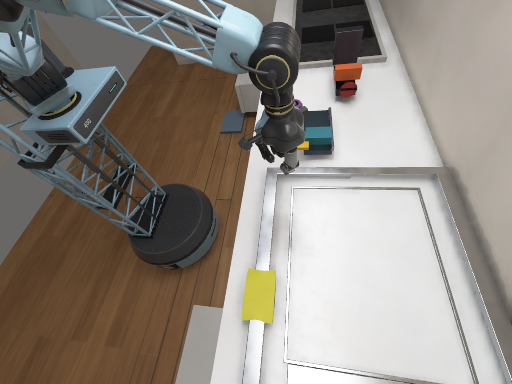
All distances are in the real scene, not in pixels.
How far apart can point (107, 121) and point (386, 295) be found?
3.295 metres

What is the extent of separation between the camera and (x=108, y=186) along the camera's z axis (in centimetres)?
115.4

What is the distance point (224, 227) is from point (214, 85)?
6.421ft

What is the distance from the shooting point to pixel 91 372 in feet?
4.597

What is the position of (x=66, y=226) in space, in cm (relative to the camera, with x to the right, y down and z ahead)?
(-168.0, 30.6, 203.7)

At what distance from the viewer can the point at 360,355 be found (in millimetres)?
529

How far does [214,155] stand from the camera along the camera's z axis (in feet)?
7.290

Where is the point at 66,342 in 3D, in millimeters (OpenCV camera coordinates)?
(-1251, 993, 1516)

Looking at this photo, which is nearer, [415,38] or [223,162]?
[415,38]

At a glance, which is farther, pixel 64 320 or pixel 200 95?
pixel 200 95

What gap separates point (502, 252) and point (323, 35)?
126.4 cm

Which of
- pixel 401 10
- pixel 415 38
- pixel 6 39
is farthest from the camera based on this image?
pixel 401 10

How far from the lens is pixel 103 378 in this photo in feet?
4.510

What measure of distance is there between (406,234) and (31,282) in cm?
253.0

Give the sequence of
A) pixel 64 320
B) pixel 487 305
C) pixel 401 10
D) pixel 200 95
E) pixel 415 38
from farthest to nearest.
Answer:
pixel 200 95 → pixel 64 320 → pixel 401 10 → pixel 415 38 → pixel 487 305

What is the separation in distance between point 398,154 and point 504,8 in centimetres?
40.9

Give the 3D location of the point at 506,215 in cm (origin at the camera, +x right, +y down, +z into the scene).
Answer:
(56.6, 5.3, 51.9)

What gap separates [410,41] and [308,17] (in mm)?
693

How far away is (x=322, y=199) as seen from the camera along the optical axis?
2.487 feet

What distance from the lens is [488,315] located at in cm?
51.6

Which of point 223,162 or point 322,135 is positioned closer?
point 322,135

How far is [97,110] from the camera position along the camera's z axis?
0.843 metres

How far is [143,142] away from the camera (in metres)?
2.492
